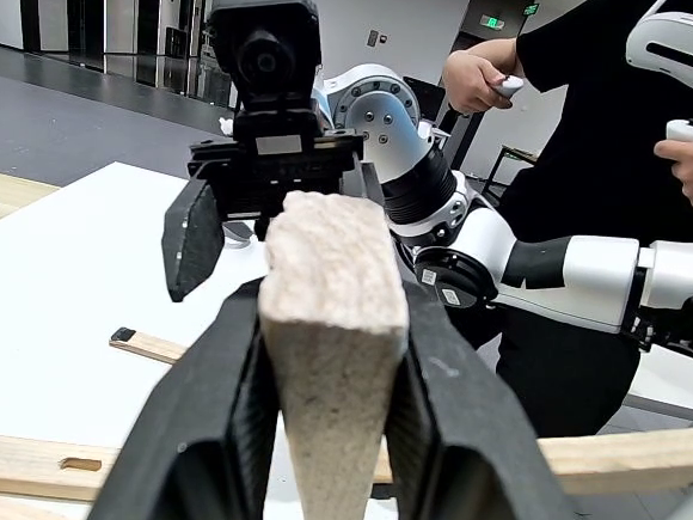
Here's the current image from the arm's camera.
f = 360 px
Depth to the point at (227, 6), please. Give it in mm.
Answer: I'd estimate 141 millimetres.
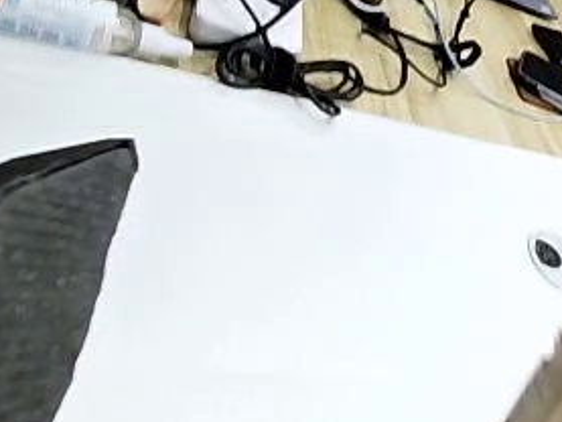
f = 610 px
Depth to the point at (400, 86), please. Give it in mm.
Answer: I'd estimate 598 millimetres.
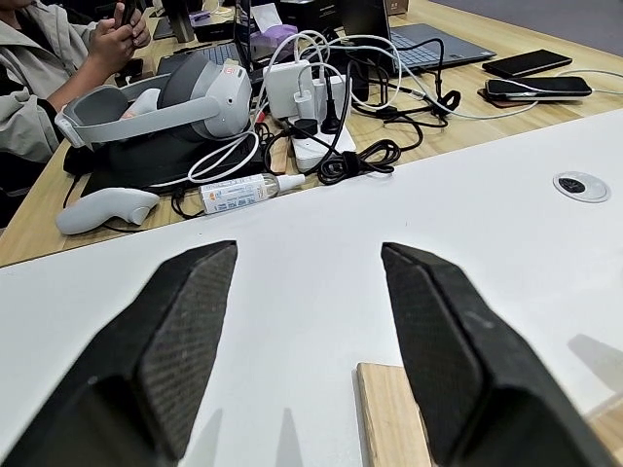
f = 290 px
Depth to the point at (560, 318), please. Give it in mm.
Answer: I'd estimate 255 millimetres.
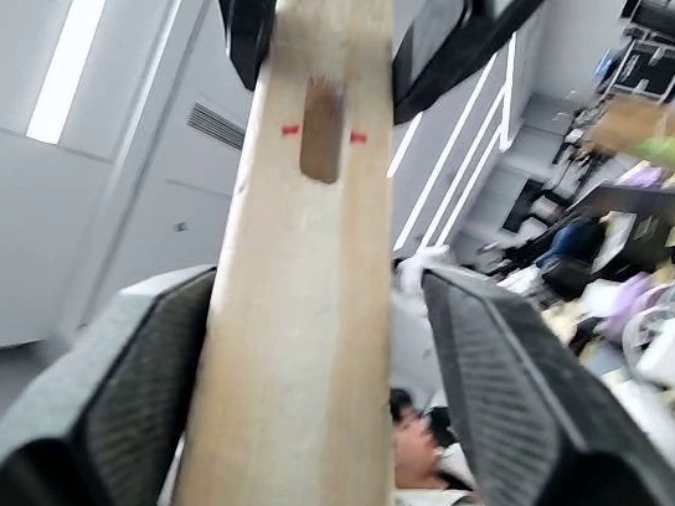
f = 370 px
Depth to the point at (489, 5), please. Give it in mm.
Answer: I'd estimate 73 millimetres.
